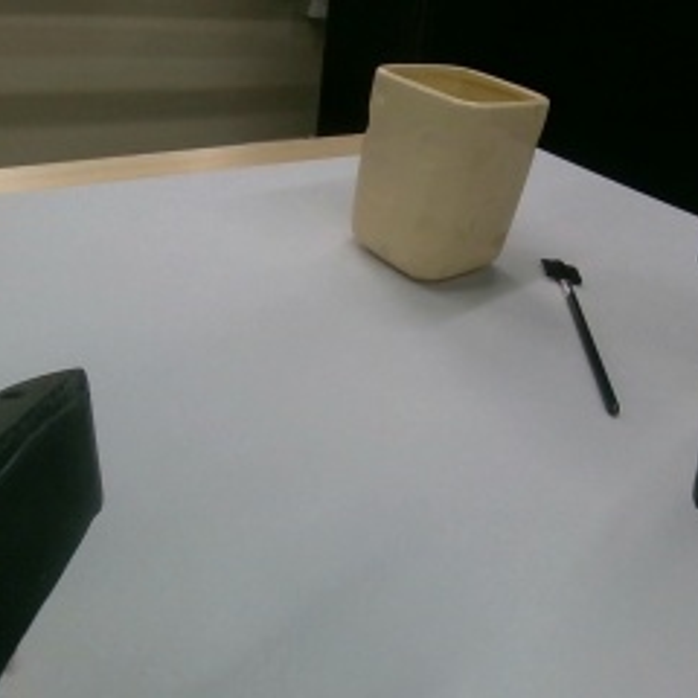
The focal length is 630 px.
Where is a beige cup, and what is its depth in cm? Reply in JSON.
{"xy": [455, 123], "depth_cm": 33.2}
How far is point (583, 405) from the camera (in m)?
0.312
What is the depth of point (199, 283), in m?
0.353
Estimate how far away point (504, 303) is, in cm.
38.5
